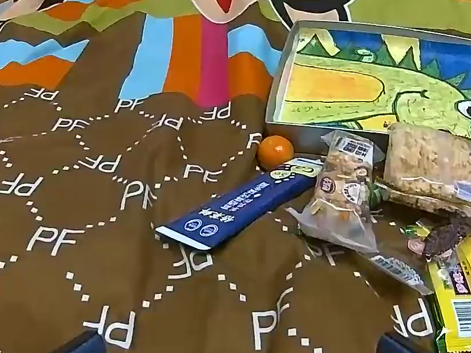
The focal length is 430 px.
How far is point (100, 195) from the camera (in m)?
0.301
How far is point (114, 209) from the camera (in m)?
0.292
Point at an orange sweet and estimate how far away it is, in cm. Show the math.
Pixel: (274, 149)
Opposite edges: (257, 160), (290, 141)
Apparent size = √((290 - 257)² + (160 - 141)²) = 38 px
Actual size ≈ 3.5 cm
Depth = focal length · actual size / apparent size = 430 · 3.5 / 38 = 39.6 cm
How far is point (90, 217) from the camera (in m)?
0.282
